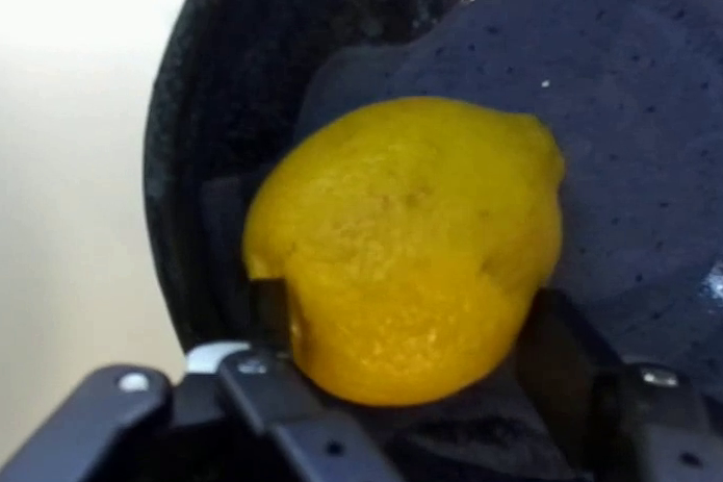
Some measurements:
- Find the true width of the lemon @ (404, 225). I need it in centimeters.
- about 6.7 cm
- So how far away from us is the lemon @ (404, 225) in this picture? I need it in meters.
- about 0.150 m
